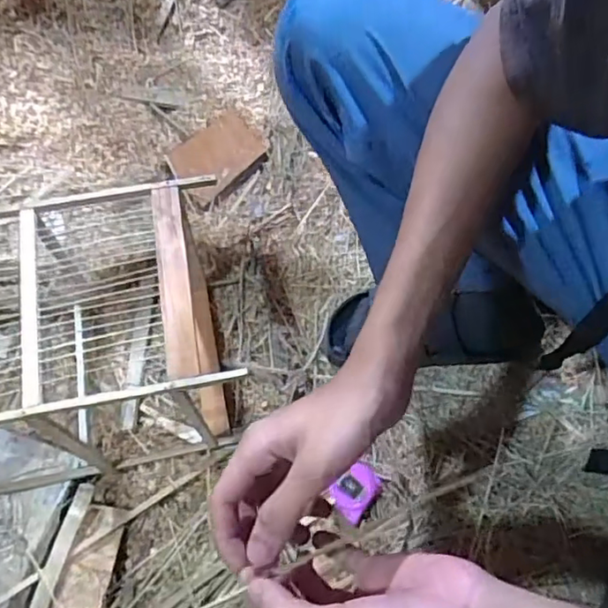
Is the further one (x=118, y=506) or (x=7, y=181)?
(x=7, y=181)

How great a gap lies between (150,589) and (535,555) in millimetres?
434

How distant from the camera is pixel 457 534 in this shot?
0.651 m

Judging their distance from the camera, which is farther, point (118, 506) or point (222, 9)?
point (222, 9)

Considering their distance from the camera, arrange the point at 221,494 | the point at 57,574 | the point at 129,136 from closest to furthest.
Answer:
1. the point at 221,494
2. the point at 57,574
3. the point at 129,136

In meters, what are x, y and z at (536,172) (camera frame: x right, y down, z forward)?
(0.184, -0.104, 0.436)

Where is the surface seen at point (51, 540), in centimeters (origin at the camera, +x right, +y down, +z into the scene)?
(-27.5, 26.0, 68.0)

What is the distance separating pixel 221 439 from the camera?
704 millimetres

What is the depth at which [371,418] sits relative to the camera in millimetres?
335

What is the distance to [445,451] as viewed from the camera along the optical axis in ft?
2.306

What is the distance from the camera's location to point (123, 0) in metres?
0.927

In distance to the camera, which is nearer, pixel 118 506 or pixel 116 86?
pixel 118 506

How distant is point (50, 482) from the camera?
0.694 m

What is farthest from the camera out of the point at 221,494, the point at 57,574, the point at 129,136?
the point at 129,136

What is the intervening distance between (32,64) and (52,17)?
3.27 inches

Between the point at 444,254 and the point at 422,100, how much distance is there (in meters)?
0.133

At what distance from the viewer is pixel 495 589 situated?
0.986ft

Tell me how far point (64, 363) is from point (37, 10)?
0.556 m

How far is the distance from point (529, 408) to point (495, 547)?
0.173m

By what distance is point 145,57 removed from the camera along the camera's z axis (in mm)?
923

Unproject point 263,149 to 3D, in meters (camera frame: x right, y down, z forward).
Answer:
(-0.056, -0.223, 0.829)

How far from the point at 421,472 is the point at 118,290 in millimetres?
469

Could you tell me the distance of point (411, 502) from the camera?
681 mm
